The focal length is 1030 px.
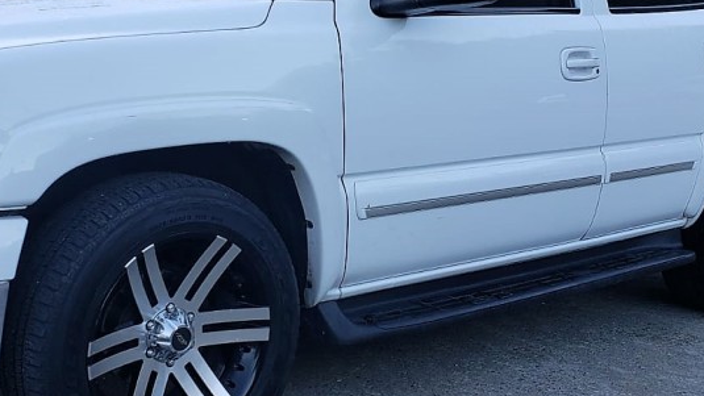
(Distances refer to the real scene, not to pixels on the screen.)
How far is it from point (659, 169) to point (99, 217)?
2.48 meters

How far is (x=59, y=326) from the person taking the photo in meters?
2.48

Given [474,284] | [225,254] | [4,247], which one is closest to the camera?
[4,247]

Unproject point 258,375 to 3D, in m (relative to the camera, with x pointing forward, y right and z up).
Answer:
(2.97, -0.27, -0.51)

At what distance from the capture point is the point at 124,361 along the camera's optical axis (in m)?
2.68

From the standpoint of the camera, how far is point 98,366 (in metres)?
2.63

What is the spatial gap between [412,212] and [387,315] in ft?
1.12

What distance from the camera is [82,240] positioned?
2.52m

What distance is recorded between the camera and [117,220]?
2571 millimetres

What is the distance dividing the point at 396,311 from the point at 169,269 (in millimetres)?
865

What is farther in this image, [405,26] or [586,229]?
[586,229]

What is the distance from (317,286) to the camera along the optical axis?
3160 millimetres

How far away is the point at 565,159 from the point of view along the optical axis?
149 inches

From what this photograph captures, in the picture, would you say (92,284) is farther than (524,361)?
No

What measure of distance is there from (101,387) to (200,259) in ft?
1.52

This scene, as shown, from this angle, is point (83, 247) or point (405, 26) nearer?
point (83, 247)

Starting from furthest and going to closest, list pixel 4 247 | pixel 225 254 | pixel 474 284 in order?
1. pixel 474 284
2. pixel 225 254
3. pixel 4 247

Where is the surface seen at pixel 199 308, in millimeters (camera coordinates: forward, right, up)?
(2834, -422, -306)

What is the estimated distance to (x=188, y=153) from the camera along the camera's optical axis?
292cm

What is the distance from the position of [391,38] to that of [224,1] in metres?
0.55

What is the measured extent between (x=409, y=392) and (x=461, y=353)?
53 cm

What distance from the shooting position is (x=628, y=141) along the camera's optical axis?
4065 millimetres

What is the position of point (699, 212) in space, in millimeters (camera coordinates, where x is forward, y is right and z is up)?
(4611, 1469, -60)
